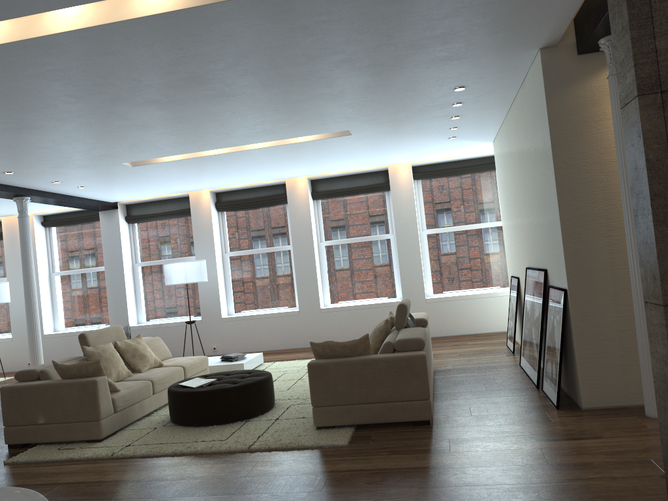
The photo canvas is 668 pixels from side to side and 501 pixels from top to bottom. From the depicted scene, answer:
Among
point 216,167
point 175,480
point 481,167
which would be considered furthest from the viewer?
point 481,167

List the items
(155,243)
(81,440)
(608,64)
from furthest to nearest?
(155,243), (81,440), (608,64)

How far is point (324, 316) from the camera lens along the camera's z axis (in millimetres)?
10182

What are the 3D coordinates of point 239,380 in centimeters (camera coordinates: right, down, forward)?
(-94, 129, 573)

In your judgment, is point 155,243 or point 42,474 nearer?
point 42,474

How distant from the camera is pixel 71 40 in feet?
12.2

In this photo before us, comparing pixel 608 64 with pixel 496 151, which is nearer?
pixel 608 64

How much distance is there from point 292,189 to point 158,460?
6395 mm

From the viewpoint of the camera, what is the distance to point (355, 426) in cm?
492

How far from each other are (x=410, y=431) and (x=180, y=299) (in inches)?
288

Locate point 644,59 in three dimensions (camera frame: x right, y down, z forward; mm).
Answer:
(1481, -914, 2762)

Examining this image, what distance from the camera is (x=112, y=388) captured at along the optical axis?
5555 mm

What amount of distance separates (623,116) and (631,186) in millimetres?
365

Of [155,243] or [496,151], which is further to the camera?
[155,243]

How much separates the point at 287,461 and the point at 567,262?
273 centimetres

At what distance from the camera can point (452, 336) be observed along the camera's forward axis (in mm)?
9724

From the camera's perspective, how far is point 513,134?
6.73 metres

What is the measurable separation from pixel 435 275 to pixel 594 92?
574 cm

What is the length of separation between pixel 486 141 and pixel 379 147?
1706 millimetres

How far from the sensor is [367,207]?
1045 centimetres

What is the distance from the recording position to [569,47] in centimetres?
477

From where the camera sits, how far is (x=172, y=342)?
35.0 feet

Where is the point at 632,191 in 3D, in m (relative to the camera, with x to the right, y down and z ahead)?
(1.54, -0.30, 2.98)
